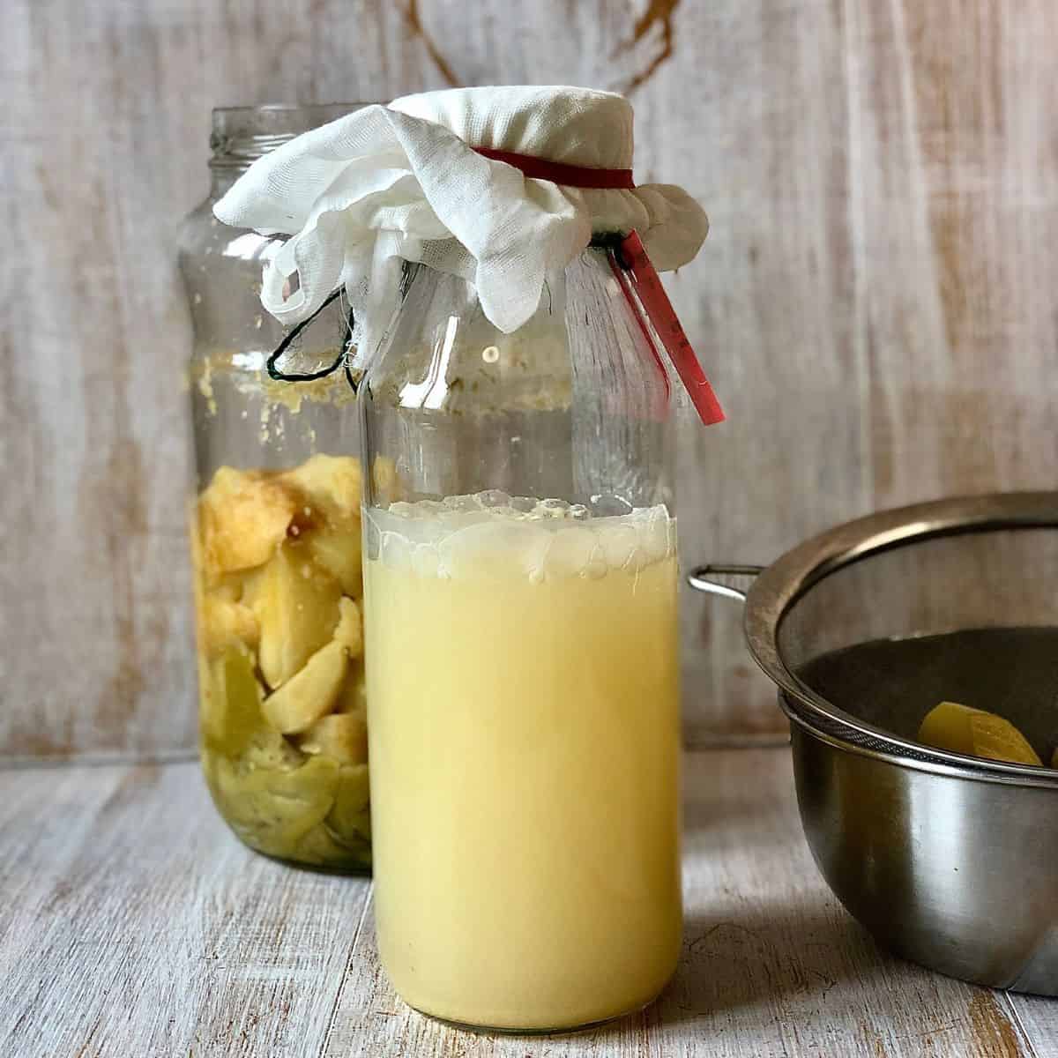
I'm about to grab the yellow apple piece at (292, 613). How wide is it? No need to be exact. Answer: My estimate is 3 cm.
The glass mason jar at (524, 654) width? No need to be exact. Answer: It's about 9 cm across.
